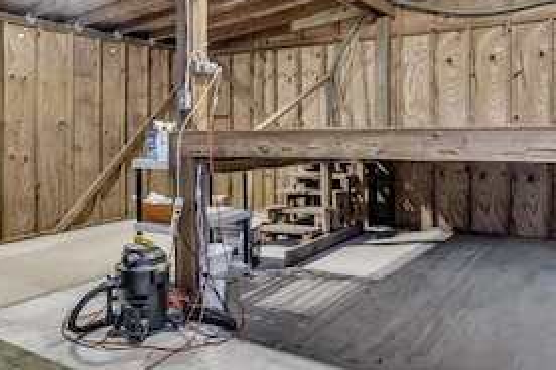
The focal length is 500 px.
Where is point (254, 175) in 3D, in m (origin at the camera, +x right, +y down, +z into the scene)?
(-0.35, -0.18, 7.28)

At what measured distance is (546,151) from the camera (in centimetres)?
203

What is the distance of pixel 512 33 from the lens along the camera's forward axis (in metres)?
5.19

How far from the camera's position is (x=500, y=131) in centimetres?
212

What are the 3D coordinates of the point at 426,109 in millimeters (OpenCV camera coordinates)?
(1656, -889, 5728)

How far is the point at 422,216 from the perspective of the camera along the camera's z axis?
5.90 meters

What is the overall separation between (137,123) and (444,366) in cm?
509

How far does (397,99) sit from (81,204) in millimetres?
3907

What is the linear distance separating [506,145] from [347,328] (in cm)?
141

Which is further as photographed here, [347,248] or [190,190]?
[347,248]

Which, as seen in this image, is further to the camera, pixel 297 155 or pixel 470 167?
pixel 470 167

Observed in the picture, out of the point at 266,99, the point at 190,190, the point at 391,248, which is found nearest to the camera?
the point at 190,190

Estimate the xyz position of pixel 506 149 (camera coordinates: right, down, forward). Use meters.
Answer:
(0.92, -0.16, 2.10)

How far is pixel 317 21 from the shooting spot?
242 inches

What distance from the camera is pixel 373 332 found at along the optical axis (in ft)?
9.60

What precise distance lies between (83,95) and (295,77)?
8.89 ft

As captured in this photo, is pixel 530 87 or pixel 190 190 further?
pixel 530 87

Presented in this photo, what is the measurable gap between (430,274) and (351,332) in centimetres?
139

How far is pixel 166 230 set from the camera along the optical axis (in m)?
3.26

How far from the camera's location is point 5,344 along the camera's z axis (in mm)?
2699

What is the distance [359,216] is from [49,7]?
13.7 feet

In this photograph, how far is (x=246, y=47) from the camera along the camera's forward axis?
690cm

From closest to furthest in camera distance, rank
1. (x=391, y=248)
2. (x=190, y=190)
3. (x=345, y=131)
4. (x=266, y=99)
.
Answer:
1. (x=345, y=131)
2. (x=190, y=190)
3. (x=391, y=248)
4. (x=266, y=99)
